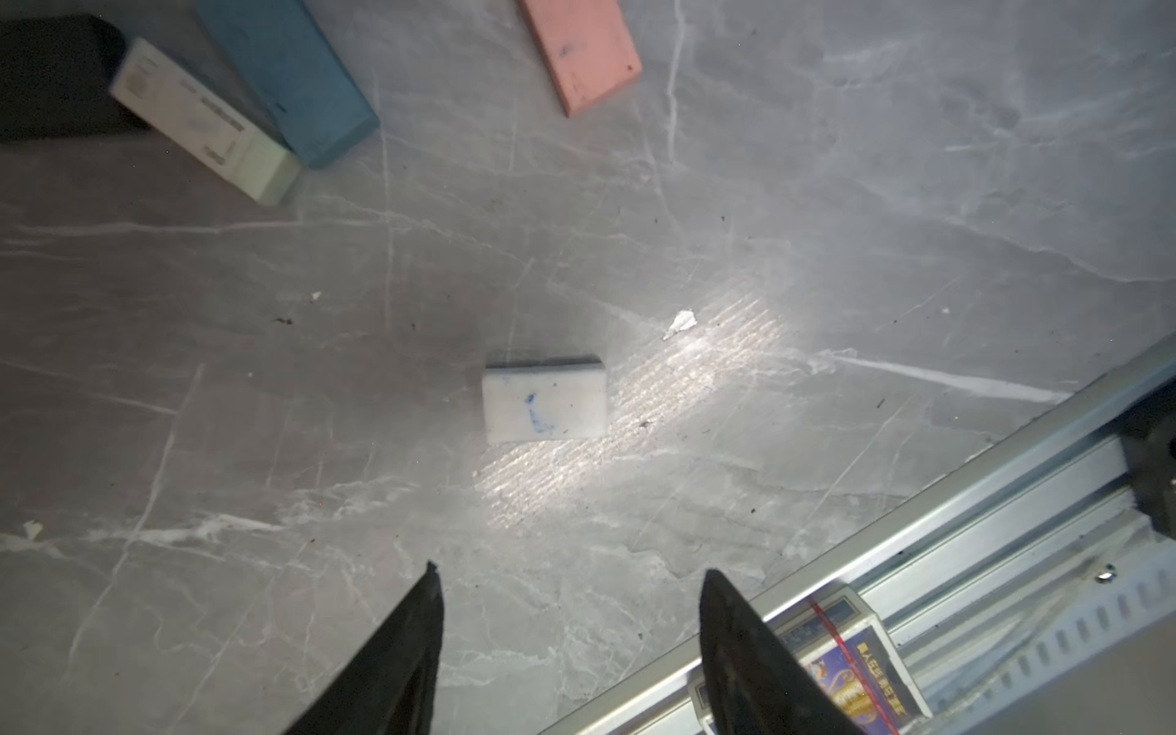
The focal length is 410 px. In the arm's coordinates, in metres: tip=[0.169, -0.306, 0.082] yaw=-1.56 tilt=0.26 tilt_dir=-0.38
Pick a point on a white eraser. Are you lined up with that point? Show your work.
White eraser: at (541, 404)
Spot straight below the gripper: (558, 457)
Error right in the picture: about -0.007 m
Error up in the picture: about 0.024 m
Picture right, in the arm's axes = (cos(yaw), sin(yaw)) = (cos(-1.56), sin(-1.56)) = (0.011, -1.000)
Picture up, in the arm's axes = (-sin(yaw), cos(yaw)) = (1.000, 0.011)
Move = error right * picture right + error up * picture up = -0.007 * (0.011, -1.000) + 0.024 * (1.000, 0.011) = (0.024, 0.007) m
New position = tip + move = (0.169, -0.306) + (0.024, 0.007) = (0.193, -0.299) m
Distance to move = sqrt(0.024^2 + 0.007^2) = 0.025 m
Lined up (within 0.02 m)? 0.025 >= 0.02, so no
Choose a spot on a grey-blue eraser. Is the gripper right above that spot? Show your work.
Grey-blue eraser: at (267, 34)
Spot straight below the gripper: (558, 457)
Error right in the picture: about -0.078 m
Error up in the picture: about 0.128 m
Picture right, in the arm's axes = (cos(yaw), sin(yaw)) = (cos(-1.56), sin(-1.56)) = (0.011, -1.000)
Picture up, in the arm's axes = (-sin(yaw), cos(yaw)) = (1.000, 0.011)
Move = error right * picture right + error up * picture up = -0.078 * (0.011, -1.000) + 0.128 * (1.000, 0.011) = (0.127, 0.079) m
New position = tip + move = (0.169, -0.306) + (0.127, 0.079) = (0.296, -0.227) m
Distance to move = sqrt(0.127^2 + 0.079^2) = 0.150 m
Lined up (within 0.02 m)? 0.150 >= 0.02, so no
